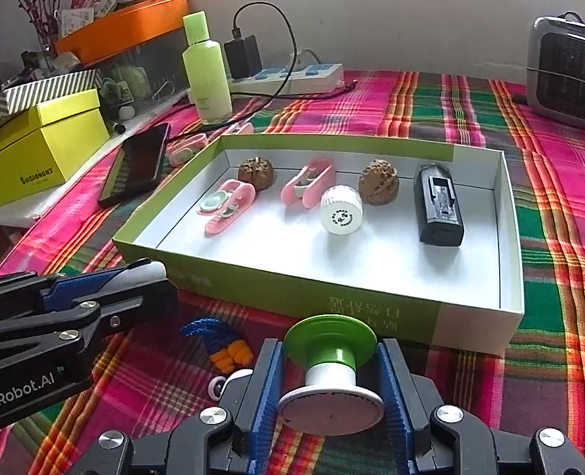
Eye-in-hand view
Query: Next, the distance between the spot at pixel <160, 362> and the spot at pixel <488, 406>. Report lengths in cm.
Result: ~17.3 centimetres
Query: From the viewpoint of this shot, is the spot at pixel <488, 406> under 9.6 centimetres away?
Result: No
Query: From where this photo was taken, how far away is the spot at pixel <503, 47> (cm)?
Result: ~45.5 centimetres
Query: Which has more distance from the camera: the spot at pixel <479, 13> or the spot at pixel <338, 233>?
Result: The spot at pixel <479, 13>
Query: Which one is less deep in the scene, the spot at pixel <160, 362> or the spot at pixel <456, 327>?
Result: The spot at pixel <456, 327>
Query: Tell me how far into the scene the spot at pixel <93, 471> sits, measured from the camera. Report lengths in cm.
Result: ~5.4 centimetres
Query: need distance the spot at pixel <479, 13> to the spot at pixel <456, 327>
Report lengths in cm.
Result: ~57.6 centimetres
